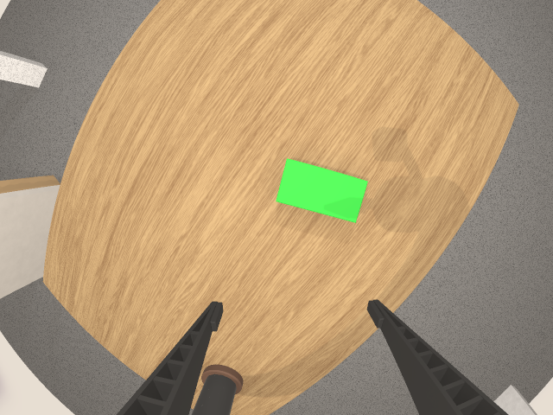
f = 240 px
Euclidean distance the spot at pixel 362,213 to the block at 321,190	8.4 centimeters.
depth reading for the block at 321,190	31.9 centimeters.
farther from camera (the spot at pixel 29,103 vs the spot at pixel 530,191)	The spot at pixel 29,103.
